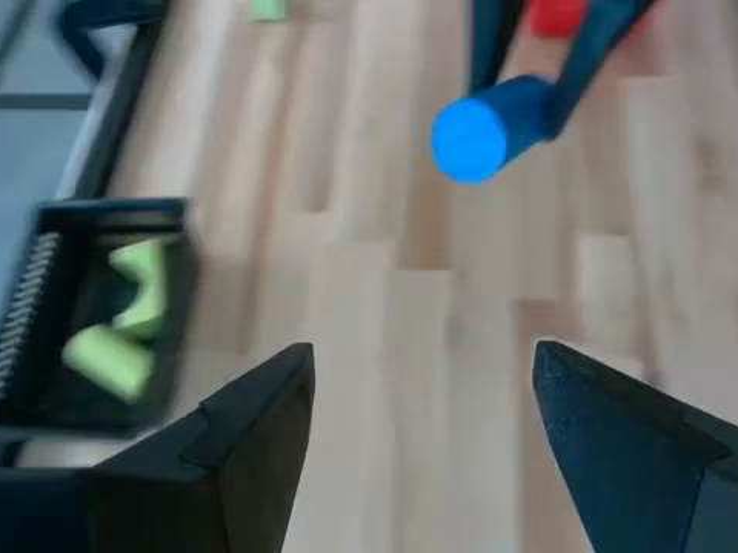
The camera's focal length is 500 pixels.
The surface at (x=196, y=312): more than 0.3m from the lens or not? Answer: yes
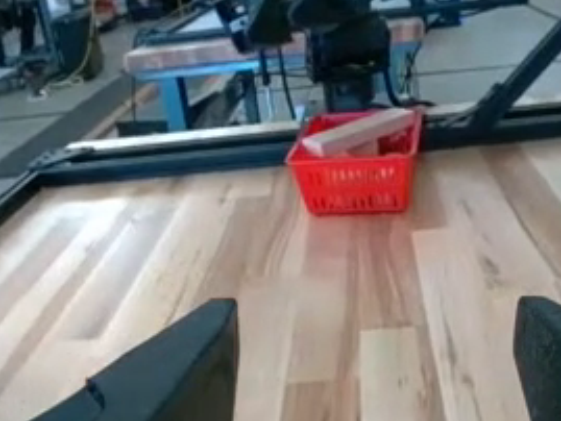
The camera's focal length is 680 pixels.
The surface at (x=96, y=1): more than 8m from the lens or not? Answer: no
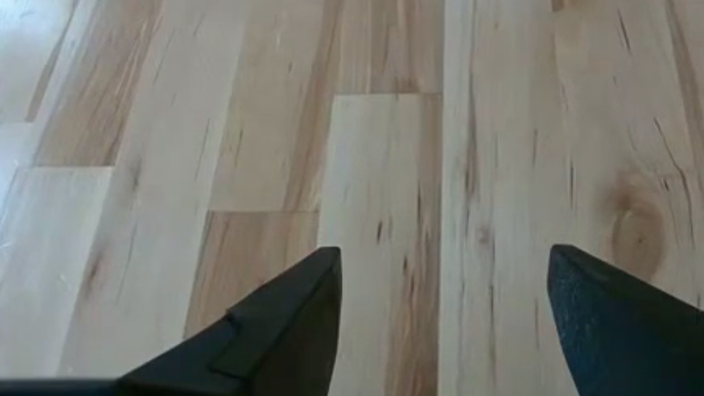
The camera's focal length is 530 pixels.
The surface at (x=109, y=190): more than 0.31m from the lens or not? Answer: no
